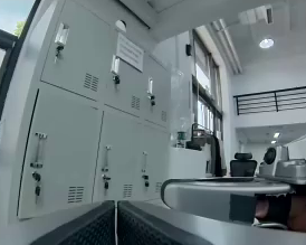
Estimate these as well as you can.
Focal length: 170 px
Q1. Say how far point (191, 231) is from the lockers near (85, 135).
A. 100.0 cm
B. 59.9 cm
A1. B

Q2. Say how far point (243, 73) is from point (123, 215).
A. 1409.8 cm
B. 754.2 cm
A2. B

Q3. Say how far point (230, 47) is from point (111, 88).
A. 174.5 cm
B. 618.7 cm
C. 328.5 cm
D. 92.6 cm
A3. B

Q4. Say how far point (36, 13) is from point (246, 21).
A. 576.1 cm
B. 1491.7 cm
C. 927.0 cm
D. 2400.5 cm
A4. A

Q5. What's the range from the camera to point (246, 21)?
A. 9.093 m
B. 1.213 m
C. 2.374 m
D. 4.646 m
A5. D

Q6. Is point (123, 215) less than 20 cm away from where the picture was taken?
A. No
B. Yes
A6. B

